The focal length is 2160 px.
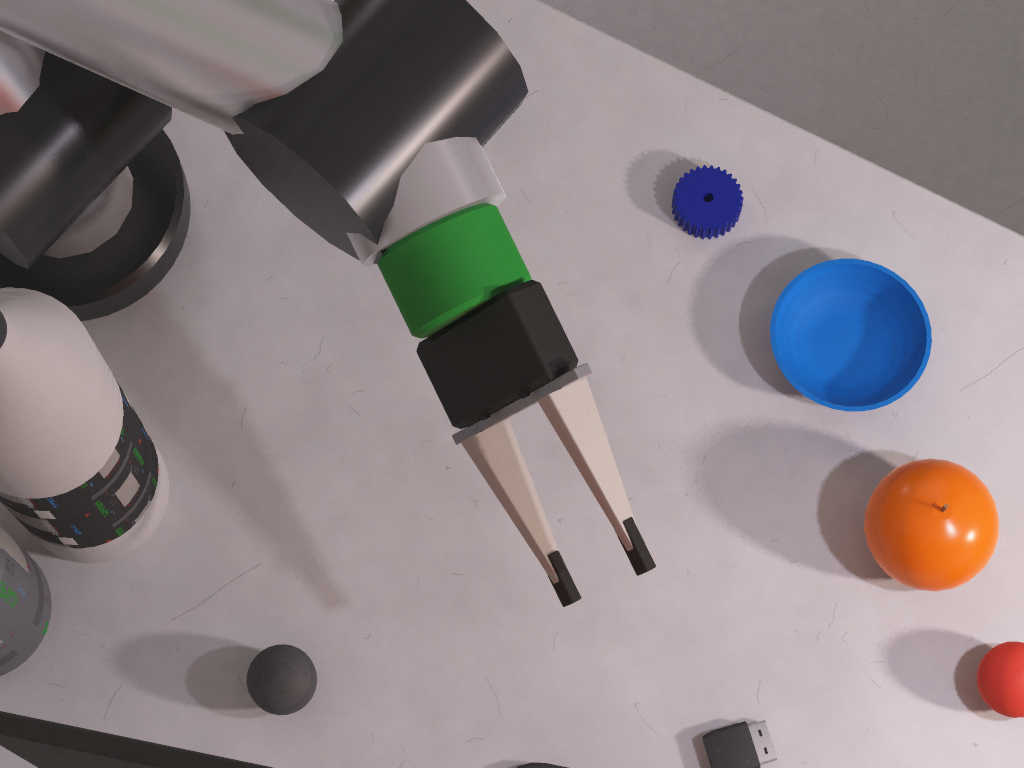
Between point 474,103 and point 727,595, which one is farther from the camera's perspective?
point 727,595

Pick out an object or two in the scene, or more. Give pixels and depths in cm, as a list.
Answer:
- gear [707, 202]: 131.2 cm
- ball [281, 679]: 120.4 cm

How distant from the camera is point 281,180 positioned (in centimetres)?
112.3

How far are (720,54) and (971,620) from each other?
1017 millimetres

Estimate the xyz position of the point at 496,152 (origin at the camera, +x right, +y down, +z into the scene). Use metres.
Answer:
(-0.010, -0.144, 1.340)

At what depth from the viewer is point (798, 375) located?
1.28m

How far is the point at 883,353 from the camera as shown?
1.30 m

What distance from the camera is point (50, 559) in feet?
4.15

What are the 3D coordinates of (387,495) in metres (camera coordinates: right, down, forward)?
(-0.074, 0.066, 1.275)

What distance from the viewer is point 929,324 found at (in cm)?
127.8

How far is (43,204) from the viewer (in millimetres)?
1162

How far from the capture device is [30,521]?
1.18 m

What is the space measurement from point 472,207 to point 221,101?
0.448ft

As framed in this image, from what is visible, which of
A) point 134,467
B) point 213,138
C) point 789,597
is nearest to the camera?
point 134,467

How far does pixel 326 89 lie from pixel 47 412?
0.21 meters

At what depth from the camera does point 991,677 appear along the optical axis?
1.21 metres

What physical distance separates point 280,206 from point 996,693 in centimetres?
51.5

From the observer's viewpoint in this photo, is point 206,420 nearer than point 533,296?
No
